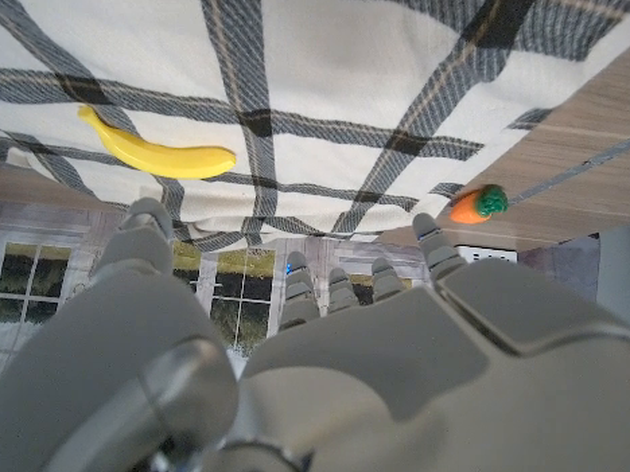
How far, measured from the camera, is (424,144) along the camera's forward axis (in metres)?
0.323

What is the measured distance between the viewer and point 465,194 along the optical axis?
0.444m

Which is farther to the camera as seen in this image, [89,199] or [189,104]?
[89,199]

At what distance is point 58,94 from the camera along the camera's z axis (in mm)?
294

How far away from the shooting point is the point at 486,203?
0.415 metres

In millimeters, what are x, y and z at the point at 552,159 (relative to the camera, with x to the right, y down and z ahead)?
(256, -76, 338)

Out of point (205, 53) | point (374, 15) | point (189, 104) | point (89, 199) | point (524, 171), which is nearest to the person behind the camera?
point (374, 15)

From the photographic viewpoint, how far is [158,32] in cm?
21.6

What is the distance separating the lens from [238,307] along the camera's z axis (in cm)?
73.5

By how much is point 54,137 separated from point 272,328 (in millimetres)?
532

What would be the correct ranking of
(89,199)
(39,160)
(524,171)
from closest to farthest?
(524,171) < (39,160) < (89,199)

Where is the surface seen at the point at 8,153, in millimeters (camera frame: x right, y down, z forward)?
(-467, -115, 437)

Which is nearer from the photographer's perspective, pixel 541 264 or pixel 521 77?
pixel 521 77

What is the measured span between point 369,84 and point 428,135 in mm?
93

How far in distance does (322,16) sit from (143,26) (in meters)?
0.130

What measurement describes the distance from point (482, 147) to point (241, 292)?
0.598 metres

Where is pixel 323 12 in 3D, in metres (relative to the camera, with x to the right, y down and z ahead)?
(0.005, -0.125, 0.185)

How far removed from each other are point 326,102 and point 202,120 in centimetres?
13.8

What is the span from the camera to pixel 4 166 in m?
0.519

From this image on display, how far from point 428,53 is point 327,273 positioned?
0.599 m

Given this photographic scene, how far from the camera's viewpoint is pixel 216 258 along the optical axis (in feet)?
2.504

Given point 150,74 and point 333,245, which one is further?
point 333,245

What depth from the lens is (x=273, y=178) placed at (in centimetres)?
44.7
